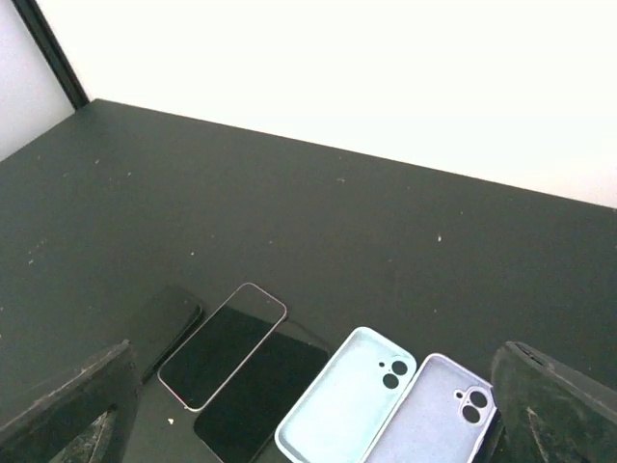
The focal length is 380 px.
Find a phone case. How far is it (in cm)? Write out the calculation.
Pixel: (331, 426)
Edges: (315, 379), (378, 429)
Apparent size = sqrt((378 - 315)**2 + (429 - 379)**2) = 80 px
True size ~ 7.5 cm
Depth = focal length * true size / apparent size = 380 * 7.5 / 80 = 35.6 cm
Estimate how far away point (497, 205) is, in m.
0.534
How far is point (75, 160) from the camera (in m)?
0.692
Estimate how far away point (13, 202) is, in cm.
62.5
